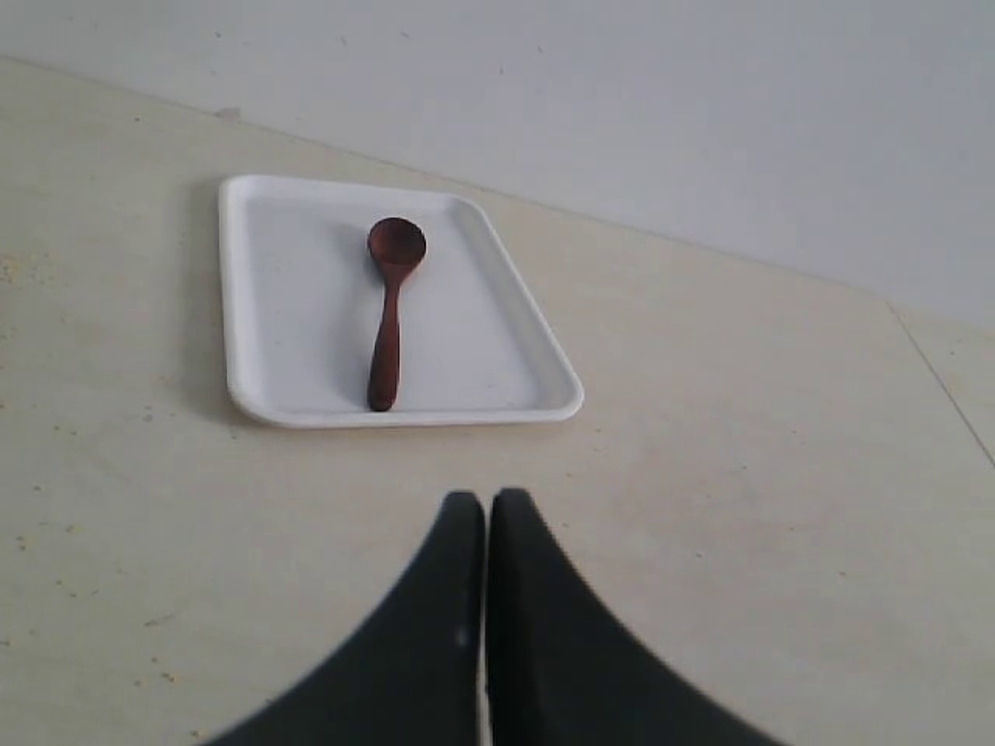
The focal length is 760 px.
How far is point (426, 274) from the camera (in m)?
0.53
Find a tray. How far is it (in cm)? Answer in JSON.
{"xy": [482, 356], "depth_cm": 47.0}
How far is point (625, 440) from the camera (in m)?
0.44
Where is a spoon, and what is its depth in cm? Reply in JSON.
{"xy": [395, 241], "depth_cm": 52.6}
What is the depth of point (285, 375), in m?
0.41
